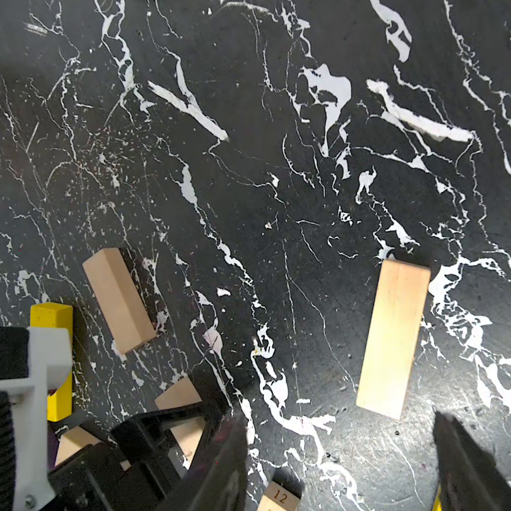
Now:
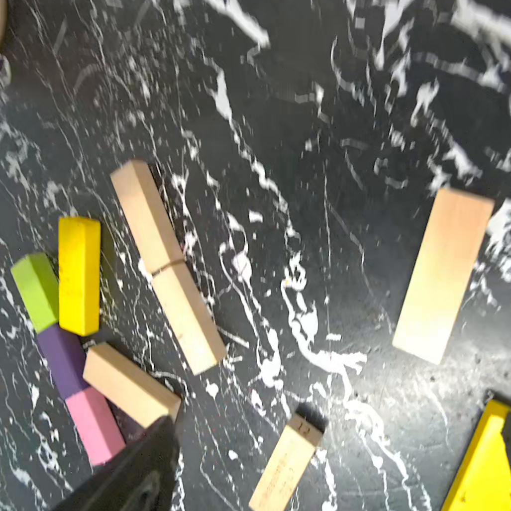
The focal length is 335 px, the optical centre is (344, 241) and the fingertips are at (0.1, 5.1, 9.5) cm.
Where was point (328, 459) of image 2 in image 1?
out of view
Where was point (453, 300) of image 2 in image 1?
[404, 359]
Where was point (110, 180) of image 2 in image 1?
[82, 266]
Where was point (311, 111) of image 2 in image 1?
[268, 195]
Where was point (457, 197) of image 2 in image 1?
[399, 266]
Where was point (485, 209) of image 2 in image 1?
[423, 276]
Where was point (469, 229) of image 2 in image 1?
[412, 294]
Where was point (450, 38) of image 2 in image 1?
[382, 132]
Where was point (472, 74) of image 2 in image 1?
[403, 160]
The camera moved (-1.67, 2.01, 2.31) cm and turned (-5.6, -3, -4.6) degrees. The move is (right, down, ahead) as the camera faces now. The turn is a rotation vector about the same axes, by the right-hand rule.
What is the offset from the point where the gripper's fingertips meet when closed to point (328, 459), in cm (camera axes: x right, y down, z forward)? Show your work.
In image 1: out of view, so can't triangulate
Depth ≈ 24.1 cm
Right of the camera ≈ -1.1 cm
Down from the camera ≈ 14.7 cm
From the fingertips = (right, down, depth) − fingertips = (-1.1, 14.7, 24.1) − (0.1, 5.1, 9.5) = (-1.2, 9.6, 14.6) cm
If I closed now, would that point be between the fingertips? no
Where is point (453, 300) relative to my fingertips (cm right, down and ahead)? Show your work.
In image 1: (404, 359)
Lens distortion: small
Corrected for the turn = (404, 359) rotated by (5.6, 3, 4.6) degrees = (412, 329)
Disparity in x = 412 − 453 = -41 px
Pixels from centre = 412 − 344 = 68 px
Depth = (focal length × move right − pixels from centre × move ahead) / disparity = (335 × (-1.67) − 68 × 2.31) / (-41) = (-559.45 − 157.08) / (-41) = -716.53 / (-41) = 17.5 cm
Right of the camera ≈ 5.7 cm
Down from the camera ≈ 2.9 cm
From the fingertips = (right, down, depth) − fingertips = (5.7, 2.9, 17.5) − (0.1, 5.1, 9.5) = (5.6, -2.2, 8.0) cm
If I closed now, would that point be between the fingertips? no
